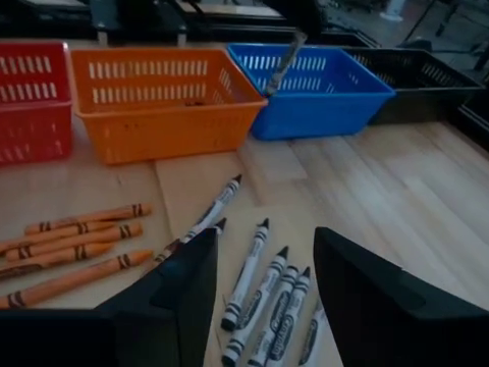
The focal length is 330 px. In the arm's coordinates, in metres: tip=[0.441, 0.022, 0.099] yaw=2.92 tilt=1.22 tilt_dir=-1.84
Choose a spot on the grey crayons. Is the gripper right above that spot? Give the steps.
Grey crayons: pixel (266, 280)
Where the gripper would land: (225, 361)
Gap right in the picture ~ 0.025 m
Gap up in the picture ~ 0.052 m
Picture right, in the arm's axes = (cos(yaw), sin(yaw)) = (cos(2.92), sin(2.92)) = (-0.976, 0.220)
Picture up, in the arm's axes = (-sin(yaw), cos(yaw)) = (-0.220, -0.976)
Move = gap right * picture right + gap up * picture up = 0.025 * (-0.976, 0.220) + 0.052 * (-0.220, -0.976) = (-0.036, -0.045) m
Target = tip + move = (0.441, 0.022) + (-0.036, -0.045) = (0.405, -0.023) m
Distance to move = sqrt((-0.036)**2 + (-0.045)**2) = 0.058 m
Lined up (within 0.02 m)? 0.058 >= 0.02, so no
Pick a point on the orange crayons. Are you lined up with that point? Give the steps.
Orange crayons: pixel (48, 250)
Where the gripper would land: (225, 361)
Gap right in the picture ~ -0.114 m
Gap up in the picture ~ 0.057 m
Picture right, in the arm's axes = (cos(yaw), sin(yaw)) = (cos(2.92), sin(2.92)) = (-0.976, 0.220)
Picture up, in the arm's axes = (-sin(yaw), cos(yaw)) = (-0.220, -0.976)
Move = gap right * picture right + gap up * picture up = -0.114 * (-0.976, 0.220) + 0.057 * (-0.220, -0.976) = (0.099, -0.081) m
Target = tip + move = (0.441, 0.022) + (0.099, -0.081) = (0.540, -0.059) m
Distance to move = sqrt(0.099**2 + (-0.081)**2) = 0.128 m
Lined up (within 0.02 m)? 0.128 >= 0.02, so no
